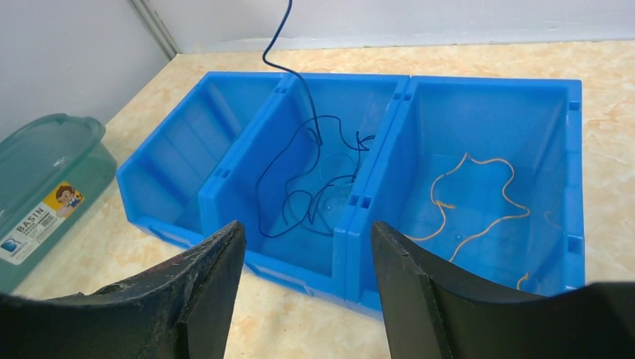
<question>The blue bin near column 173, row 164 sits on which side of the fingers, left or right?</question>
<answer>left</answer>
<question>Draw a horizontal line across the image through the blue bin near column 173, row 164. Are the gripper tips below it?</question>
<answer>yes</answer>
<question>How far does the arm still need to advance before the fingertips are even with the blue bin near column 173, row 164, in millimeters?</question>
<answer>228</answer>
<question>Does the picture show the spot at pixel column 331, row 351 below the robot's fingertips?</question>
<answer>yes</answer>
